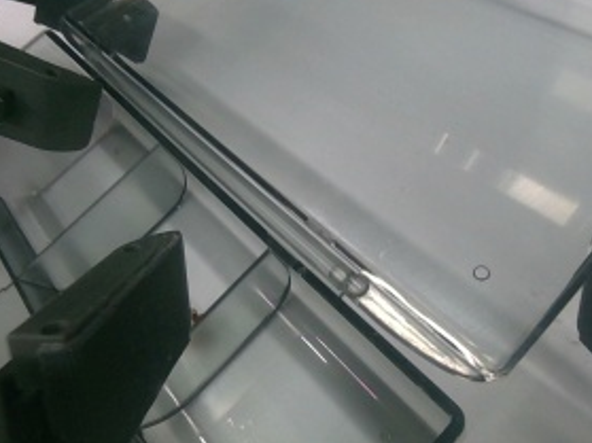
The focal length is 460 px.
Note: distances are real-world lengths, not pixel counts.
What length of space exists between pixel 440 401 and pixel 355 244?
0.166 feet

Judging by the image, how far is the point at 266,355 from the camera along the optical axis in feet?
0.44

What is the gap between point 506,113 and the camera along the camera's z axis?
0.470 ft

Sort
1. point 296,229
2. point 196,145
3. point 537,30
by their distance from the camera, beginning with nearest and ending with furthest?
1. point 296,229
2. point 196,145
3. point 537,30

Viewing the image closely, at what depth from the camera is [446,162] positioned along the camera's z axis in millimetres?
143

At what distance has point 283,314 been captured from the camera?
0.14 meters

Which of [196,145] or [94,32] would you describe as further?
[94,32]

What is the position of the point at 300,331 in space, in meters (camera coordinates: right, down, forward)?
(0.002, 0.032, 0.134)

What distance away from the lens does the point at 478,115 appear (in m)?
0.15

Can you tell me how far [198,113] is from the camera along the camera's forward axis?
192 mm

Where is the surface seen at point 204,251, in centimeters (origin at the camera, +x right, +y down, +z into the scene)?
(-3.0, 1.0, 15.8)

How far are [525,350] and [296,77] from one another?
0.13 metres

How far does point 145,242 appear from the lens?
86 millimetres

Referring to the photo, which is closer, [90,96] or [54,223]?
[90,96]

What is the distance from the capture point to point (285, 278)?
0.14 metres

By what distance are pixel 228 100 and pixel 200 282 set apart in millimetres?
78

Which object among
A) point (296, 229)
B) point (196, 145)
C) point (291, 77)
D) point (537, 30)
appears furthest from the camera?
point (291, 77)

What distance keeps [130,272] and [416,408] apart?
78 millimetres

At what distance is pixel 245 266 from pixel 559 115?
0.359 feet

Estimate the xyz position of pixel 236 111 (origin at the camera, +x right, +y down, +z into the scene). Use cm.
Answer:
(-2.3, -4.4, 18.5)

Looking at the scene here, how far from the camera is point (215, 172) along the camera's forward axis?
109 mm

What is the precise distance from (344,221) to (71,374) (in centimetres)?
9.8
